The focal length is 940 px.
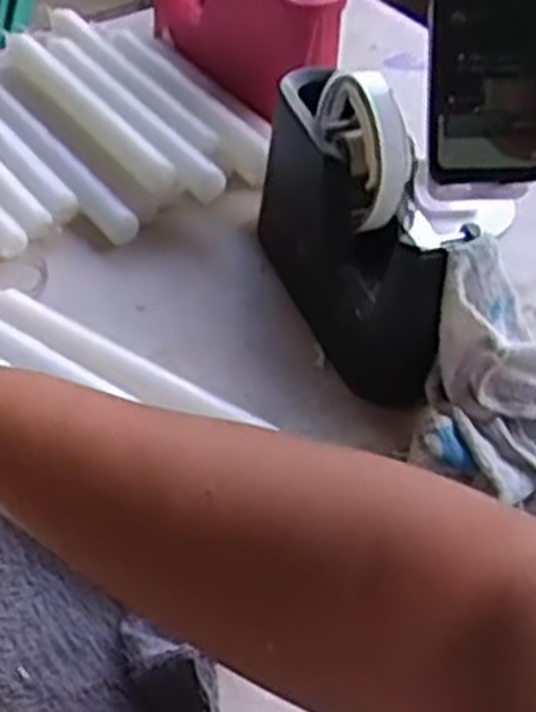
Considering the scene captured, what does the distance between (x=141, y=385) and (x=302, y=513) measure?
0.217 m

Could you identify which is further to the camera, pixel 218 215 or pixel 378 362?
pixel 218 215

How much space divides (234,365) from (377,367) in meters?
0.079

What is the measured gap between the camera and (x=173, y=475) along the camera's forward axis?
300 mm

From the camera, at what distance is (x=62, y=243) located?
0.601m

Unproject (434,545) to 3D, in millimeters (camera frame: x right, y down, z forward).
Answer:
(48, 55, 272)

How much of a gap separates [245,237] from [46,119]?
16.4 cm

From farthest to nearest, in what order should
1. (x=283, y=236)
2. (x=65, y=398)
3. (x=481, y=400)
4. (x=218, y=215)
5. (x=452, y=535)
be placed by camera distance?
(x=218, y=215) → (x=283, y=236) → (x=481, y=400) → (x=65, y=398) → (x=452, y=535)

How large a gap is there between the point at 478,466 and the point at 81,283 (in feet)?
0.871

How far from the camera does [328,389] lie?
21.05 inches

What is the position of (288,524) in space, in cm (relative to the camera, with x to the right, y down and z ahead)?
(0.6, 5.1, 28.2)

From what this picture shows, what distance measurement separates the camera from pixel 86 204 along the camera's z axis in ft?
2.009

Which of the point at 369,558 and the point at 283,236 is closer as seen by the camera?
the point at 369,558

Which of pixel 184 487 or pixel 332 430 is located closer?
pixel 184 487

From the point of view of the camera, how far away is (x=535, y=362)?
498 millimetres

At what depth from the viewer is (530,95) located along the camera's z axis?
59.3 centimetres

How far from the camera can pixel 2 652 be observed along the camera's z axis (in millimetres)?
388

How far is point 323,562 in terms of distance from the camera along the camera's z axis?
27.6 centimetres

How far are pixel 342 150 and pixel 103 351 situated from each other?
0.168m

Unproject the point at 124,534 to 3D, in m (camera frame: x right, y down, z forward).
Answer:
(-0.047, 0.058, 0.301)

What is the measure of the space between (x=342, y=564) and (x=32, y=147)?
1.494 ft

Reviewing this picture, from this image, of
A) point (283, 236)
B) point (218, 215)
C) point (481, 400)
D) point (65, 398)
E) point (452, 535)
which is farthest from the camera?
point (218, 215)

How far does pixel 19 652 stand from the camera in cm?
38.9
